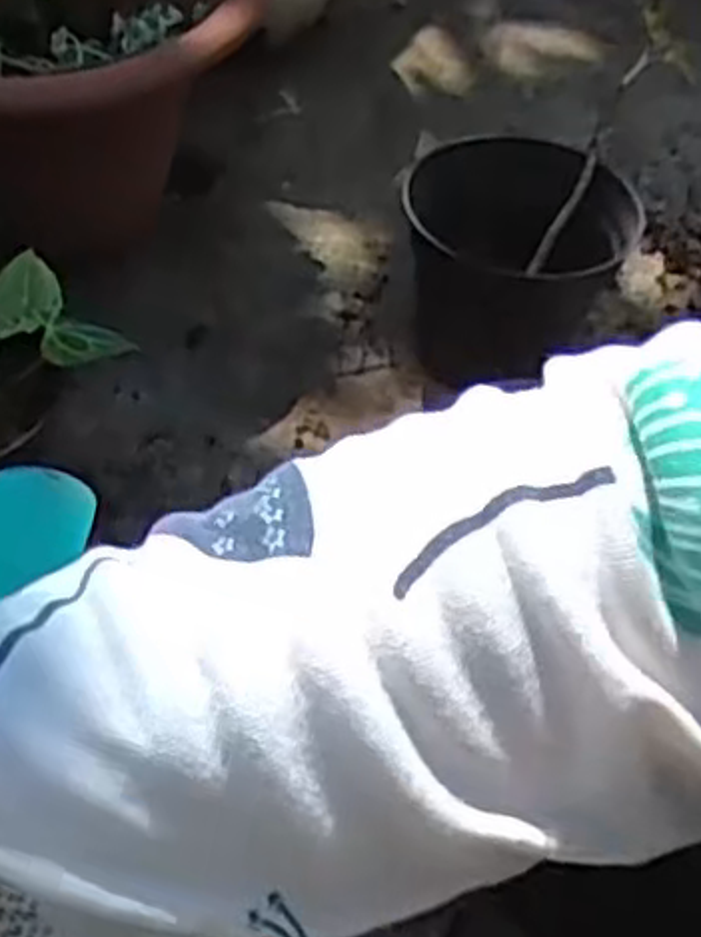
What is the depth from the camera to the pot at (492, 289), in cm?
80.7
